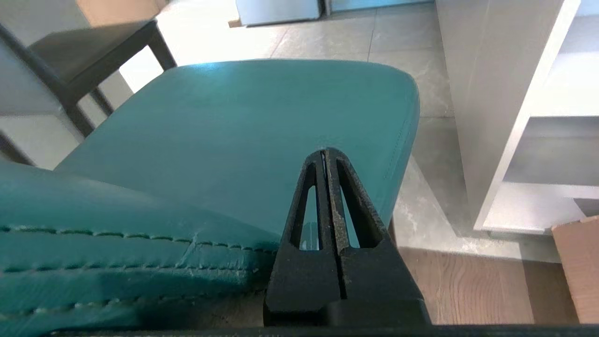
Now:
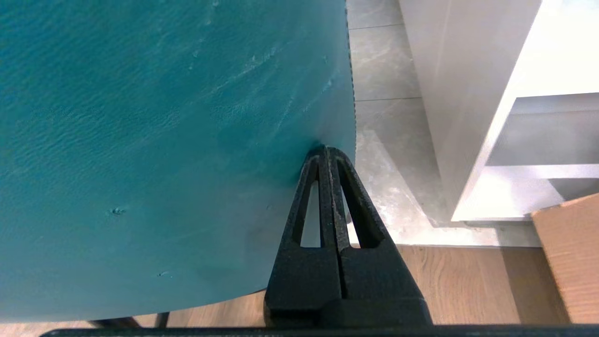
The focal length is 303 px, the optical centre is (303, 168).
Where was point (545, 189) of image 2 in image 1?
[569, 208]
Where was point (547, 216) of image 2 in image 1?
[566, 230]
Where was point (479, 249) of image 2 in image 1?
[501, 260]
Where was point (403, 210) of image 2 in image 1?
[429, 219]
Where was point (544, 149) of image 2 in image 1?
[573, 170]
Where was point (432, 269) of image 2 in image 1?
[452, 274]
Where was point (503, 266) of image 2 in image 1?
[523, 276]
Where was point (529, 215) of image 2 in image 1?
[549, 229]
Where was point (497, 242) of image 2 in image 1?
[519, 255]
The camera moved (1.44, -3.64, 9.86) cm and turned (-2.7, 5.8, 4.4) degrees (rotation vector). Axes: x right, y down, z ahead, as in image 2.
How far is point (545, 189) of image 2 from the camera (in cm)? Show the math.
In image 1: (569, 208)
Lens distortion: small
Without the rotation = (569, 208) rotated by (2.7, -5.8, -4.4) degrees = (520, 173)
Parallax in x = 520 − 545 = -25 px
Pixels from centre = 520 − 303 = 217 px
Depth = (focal length × move right − pixels from centre × move ahead) ÷ parallax = (303 × 1.44 − 217 × 9.86) ÷ (-25) = (436.32 − 2139.62) ÷ (-25) = -1703.3 ÷ (-25) = 68.1 cm
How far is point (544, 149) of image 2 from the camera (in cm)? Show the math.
In image 1: (573, 170)
Lens distortion: small
Without the rotation = (573, 170) rotated by (2.7, -5.8, -4.4) degrees = (522, 138)
Parallax in x = 522 − 544 = -22 px
Pixels from centre = 522 − 303 = 219 px
Depth = (focal length × move right − pixels from centre × move ahead) ÷ parallax = (303 × 1.44 − 219 × 9.86) ÷ (-22) = (436.32 − 2159.34) ÷ (-22) = -1723.02 ÷ (-22) = 78.3 cm
